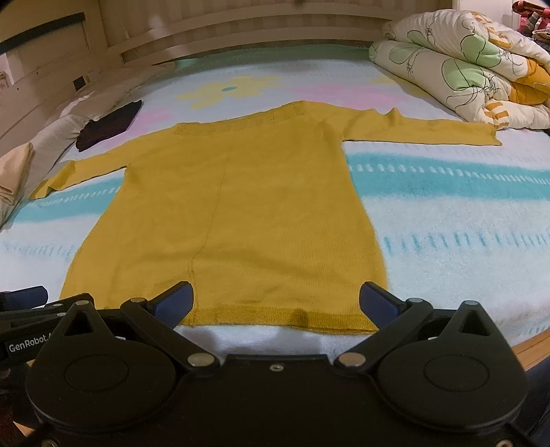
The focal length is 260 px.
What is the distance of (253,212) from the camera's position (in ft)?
1.043

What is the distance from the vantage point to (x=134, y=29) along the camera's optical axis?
0.919 m

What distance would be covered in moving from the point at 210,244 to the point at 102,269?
0.156 m

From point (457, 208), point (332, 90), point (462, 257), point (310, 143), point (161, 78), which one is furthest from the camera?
point (161, 78)

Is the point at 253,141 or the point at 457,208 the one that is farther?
the point at 253,141

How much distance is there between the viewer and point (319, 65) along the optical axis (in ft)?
2.633

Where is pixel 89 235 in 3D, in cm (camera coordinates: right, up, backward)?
(-29.4, -1.2, -31.9)

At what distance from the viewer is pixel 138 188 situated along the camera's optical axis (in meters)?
0.384

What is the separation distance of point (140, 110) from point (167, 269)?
698 mm

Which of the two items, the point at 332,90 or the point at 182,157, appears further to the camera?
the point at 332,90

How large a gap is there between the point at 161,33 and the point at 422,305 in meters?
1.510

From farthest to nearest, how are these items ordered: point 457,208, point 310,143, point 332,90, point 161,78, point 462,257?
1. point 161,78
2. point 332,90
3. point 310,143
4. point 457,208
5. point 462,257

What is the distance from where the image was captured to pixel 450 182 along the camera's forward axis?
326mm

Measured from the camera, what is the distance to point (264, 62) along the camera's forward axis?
2.933ft

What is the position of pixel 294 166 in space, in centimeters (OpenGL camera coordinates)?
(2.3, 9.0, -37.4)

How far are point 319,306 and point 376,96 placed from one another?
0.575 m

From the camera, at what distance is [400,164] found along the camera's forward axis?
0.363 m

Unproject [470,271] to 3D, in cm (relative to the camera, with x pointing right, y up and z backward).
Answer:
(21.3, -5.0, -22.7)

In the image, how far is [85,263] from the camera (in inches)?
11.08

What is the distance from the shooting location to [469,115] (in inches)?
17.72

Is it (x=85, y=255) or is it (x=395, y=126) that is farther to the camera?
(x=395, y=126)

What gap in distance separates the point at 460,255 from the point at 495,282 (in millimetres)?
57

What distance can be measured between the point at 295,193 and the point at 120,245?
0.248m
